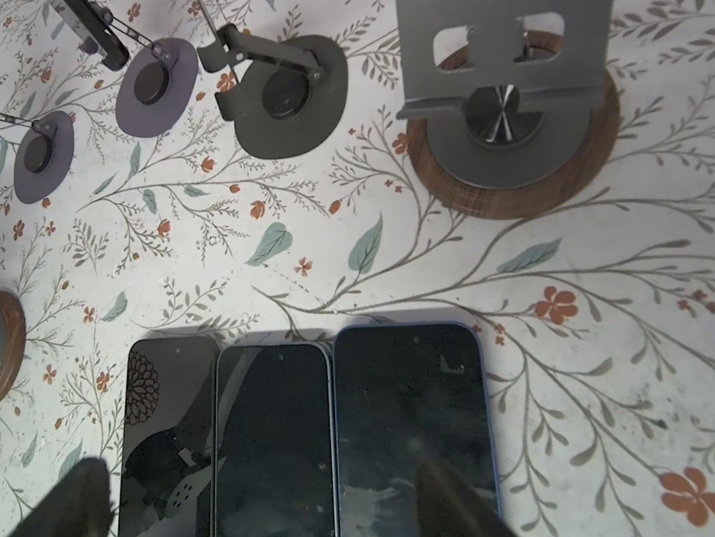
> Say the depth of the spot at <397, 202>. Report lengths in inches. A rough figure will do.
10
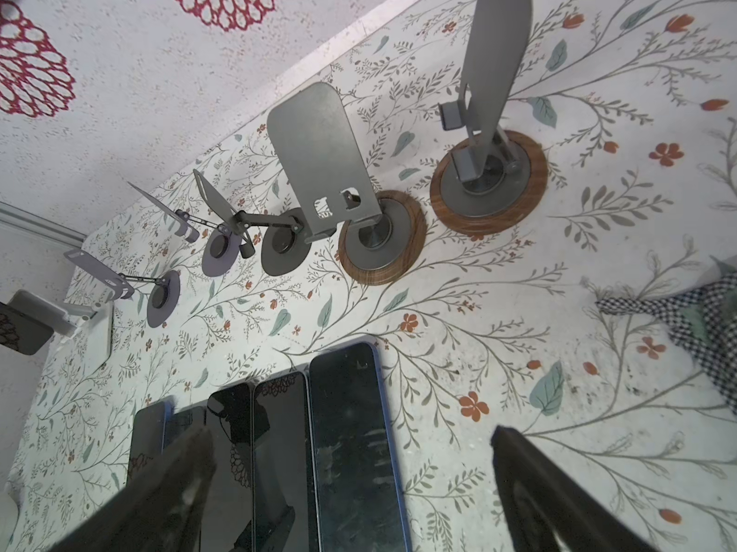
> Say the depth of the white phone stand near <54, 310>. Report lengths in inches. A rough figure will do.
19
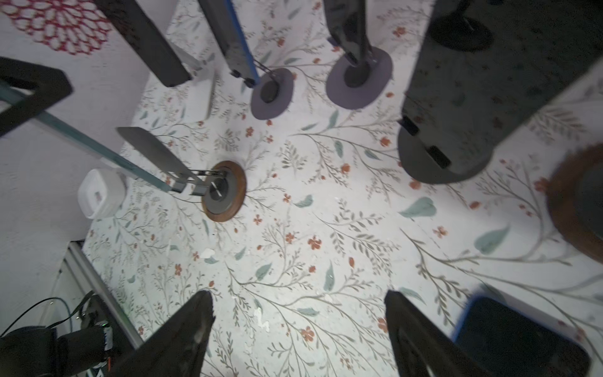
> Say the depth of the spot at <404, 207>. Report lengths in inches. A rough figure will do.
9
